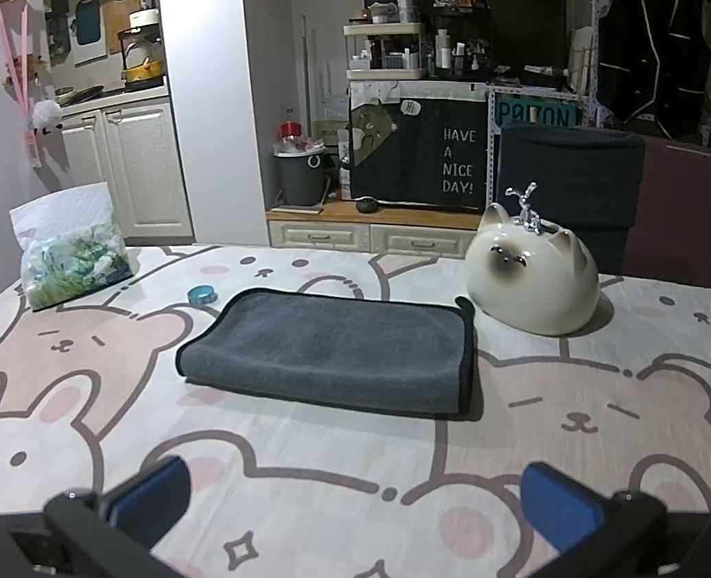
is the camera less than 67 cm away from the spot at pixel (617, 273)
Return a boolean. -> false
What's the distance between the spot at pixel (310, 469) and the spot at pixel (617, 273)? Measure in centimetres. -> Best guess: 119.5 cm.
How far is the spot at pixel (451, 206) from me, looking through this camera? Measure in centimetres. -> The depth is 229.0 cm.
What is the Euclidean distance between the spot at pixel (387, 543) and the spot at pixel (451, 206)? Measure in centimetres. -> That's roughly 206.8 cm.
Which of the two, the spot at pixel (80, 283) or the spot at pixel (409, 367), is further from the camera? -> The spot at pixel (80, 283) is the farther one.
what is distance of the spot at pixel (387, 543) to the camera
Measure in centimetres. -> The spot at pixel (387, 543) sits about 34.3 cm away.
